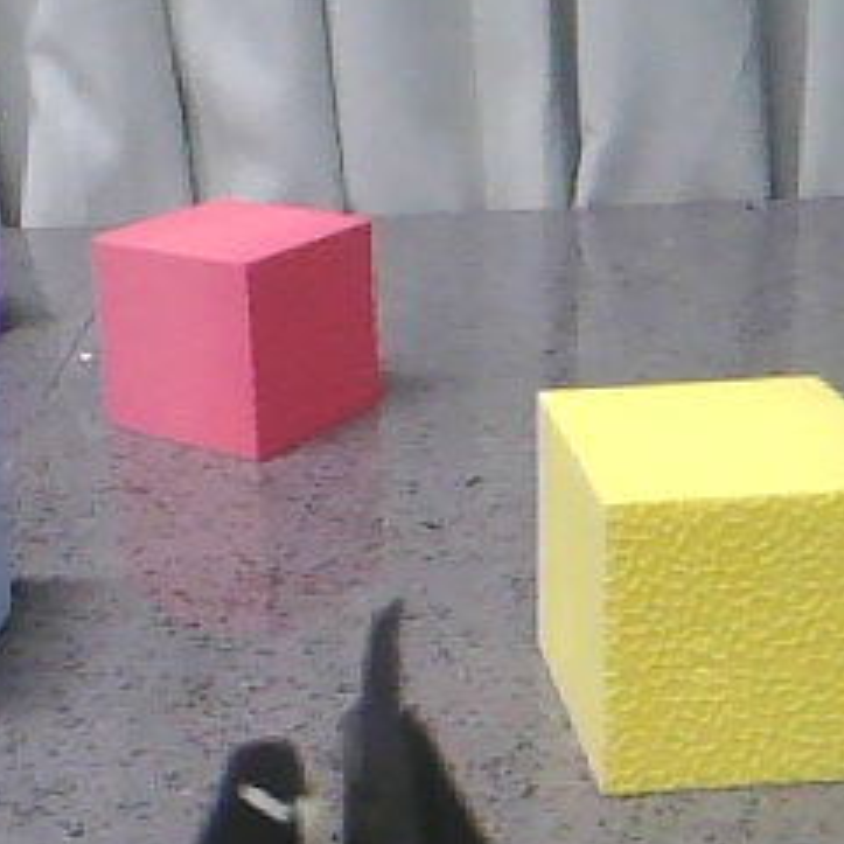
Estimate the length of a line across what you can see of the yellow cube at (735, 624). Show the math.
Physical size ≈ 8.2 cm
Endpoints: (735, 379), (735, 786)
Size in the image = 786 − 379 = 407 px
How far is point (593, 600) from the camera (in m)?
0.319
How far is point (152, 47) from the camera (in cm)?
77.2
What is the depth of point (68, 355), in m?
0.604
